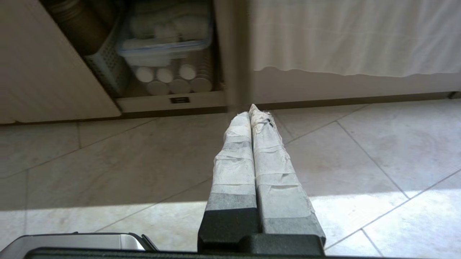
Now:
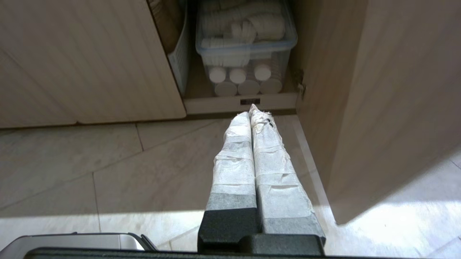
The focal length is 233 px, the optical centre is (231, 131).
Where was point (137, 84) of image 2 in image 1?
[62, 84]
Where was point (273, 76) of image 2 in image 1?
[200, 75]
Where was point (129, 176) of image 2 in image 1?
[62, 173]
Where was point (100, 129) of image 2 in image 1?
[42, 128]
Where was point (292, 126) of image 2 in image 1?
[225, 124]
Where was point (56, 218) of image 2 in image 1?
out of view
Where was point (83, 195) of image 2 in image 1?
[15, 192]
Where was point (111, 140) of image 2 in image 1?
[51, 138]
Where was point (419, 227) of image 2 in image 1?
[327, 219]
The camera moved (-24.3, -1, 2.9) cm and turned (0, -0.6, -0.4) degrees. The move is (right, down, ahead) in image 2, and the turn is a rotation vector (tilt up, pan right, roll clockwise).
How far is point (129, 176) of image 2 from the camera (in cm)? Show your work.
Same point in image 1: (62, 173)
Lens distortion: small
Without the rotation = (62, 173) rotated by (0, 0.6, 0.4) degrees = (65, 172)
Disparity in x = 65 - 129 = -64 px
Pixels from centre = 65 - 231 = -166 px
Depth = (focal length * move right - pixels from centre * move ahead) / disparity = (233 * (-24.3) - (-166) * 2.9) / (-64) = (-5661.9 - (-481.4)) / (-64) = -5180.5 / (-64) = 80.9 cm
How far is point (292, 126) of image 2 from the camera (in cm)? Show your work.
Same point in image 1: (225, 124)
Lens distortion: small
Without the rotation = (225, 124) rotated by (0, 0.6, 0.4) degrees = (227, 124)
Disparity in x = 227 - 292 = -65 px
Pixels from centre = 227 - 231 = -4 px
Depth = (focal length * move right - pixels from centre * move ahead) / disparity = (233 * (-24.3) - (-4) * 2.9) / (-65) = (-5661.9 - (-11.6)) / (-65) = -5650.3 / (-65) = 86.9 cm
